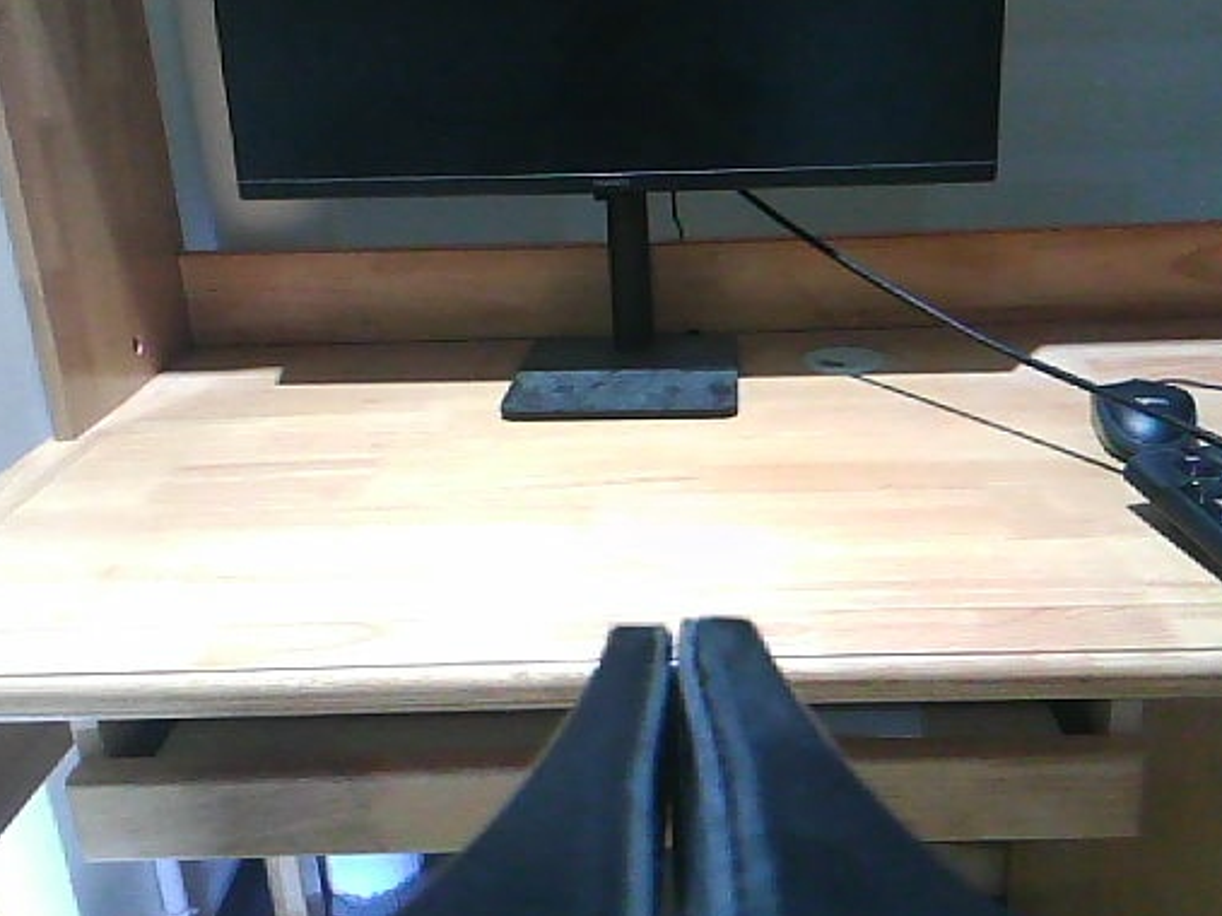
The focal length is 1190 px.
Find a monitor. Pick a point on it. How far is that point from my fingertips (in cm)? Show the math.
Where the fingertips would meet: pixel (686, 703), depth ≈ 12.0 cm
Monitor: pixel (611, 27), depth ≈ 85.5 cm
Forward = object depth - fingertip depth = 85.5 - 12.0 = 73.5 cm
Right of the fingertips ≈ -5.4 cm
Down from the fingertips ≈ -30.1 cm
Distance = sqrt(forward^2 + right^2 + down^2) = sqrt(73.5^2 + (-5.4)^2 + (-30.1)^2) = 79.6 cm
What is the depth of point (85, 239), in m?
0.882
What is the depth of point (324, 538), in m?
0.694
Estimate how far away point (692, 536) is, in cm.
69.8
